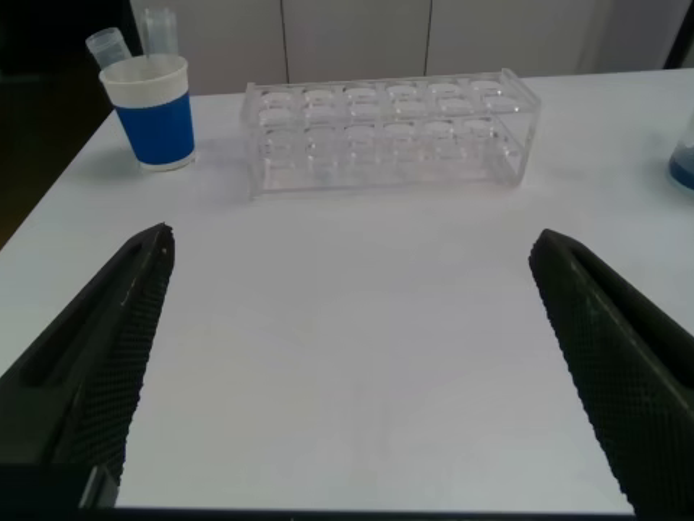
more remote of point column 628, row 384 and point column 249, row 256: Point column 249, row 256.
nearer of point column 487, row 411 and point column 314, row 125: Point column 487, row 411.
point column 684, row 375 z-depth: 83 mm.
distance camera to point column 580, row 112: 524 mm.
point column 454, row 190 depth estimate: 413 mm.
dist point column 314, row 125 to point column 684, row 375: 331 mm.
